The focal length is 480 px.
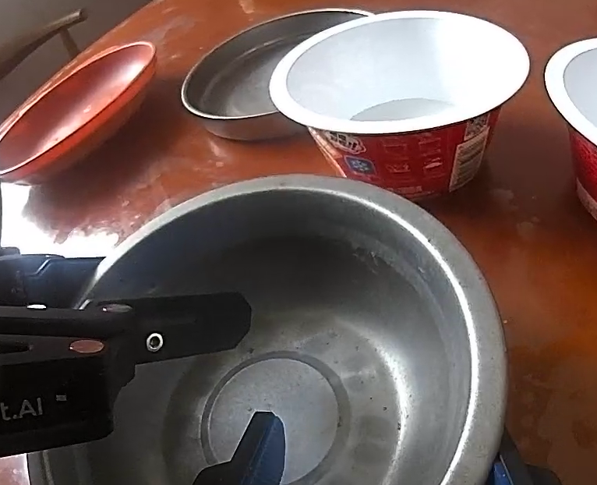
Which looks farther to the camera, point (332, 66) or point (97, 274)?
point (332, 66)

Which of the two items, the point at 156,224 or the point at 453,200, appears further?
the point at 453,200

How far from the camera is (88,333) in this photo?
10.1 centimetres

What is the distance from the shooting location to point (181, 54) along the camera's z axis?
1.316ft

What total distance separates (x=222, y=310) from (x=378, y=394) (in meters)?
0.056

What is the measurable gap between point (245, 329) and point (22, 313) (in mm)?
72

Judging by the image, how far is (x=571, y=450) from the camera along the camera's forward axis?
12.1 cm

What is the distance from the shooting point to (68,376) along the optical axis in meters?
0.079

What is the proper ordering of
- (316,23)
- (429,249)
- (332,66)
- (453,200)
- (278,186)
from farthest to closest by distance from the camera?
(316,23)
(332,66)
(453,200)
(278,186)
(429,249)

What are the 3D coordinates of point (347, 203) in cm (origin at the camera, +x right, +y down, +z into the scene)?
(1.5, -1.2, 15.1)

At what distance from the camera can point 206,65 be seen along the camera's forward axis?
12.61 inches

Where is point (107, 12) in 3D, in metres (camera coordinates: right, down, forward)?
(-0.572, -0.668, 1.203)

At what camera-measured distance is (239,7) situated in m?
0.450

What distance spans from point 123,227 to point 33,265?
3.92 inches

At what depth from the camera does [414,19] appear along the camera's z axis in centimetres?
21.8

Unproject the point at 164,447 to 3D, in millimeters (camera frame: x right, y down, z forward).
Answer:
(-49, 69, 152)

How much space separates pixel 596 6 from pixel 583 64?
0.220 m

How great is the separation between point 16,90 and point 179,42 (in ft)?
2.784

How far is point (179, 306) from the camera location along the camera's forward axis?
0.133 metres

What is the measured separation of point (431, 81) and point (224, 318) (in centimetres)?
16.7

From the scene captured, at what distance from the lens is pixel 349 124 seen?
16.4 centimetres

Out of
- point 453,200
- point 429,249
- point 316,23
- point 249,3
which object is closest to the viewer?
point 429,249

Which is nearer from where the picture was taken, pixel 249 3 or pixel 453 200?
pixel 453 200
